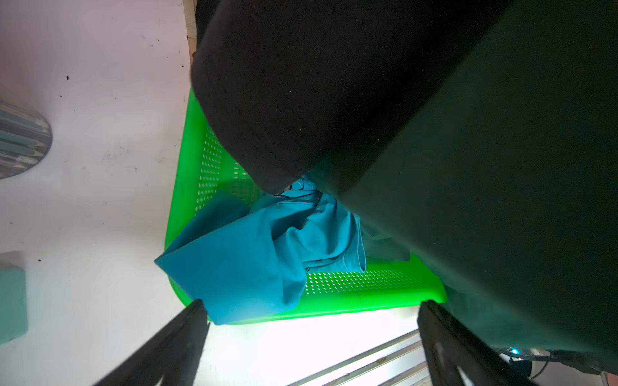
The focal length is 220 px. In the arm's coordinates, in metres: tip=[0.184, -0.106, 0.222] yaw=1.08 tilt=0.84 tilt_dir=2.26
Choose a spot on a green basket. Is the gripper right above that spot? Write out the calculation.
Green basket: pixel (393, 284)
Where the gripper would land: (264, 287)
Error right in the picture ≈ 0.165 m
Error up in the picture ≈ -0.007 m
Picture right, in the arm's axes = (cos(yaw), sin(yaw)) = (cos(1.08), sin(1.08)) = (0.471, 0.882)
Picture up, in the arm's axes = (-sin(yaw), cos(yaw)) = (-0.882, 0.471)
Move = error right * picture right + error up * picture up = 0.165 * (0.471, 0.882) + (-0.007) * (-0.882, 0.471) = (0.084, 0.142) m
Goal = tip + move = (0.184, -0.106) + (0.084, 0.142) = (0.268, 0.036) m
Distance to move = sqrt(0.084^2 + 0.142^2) = 0.165 m
Lined up (within 0.02 m)? 0.165 >= 0.02, so no
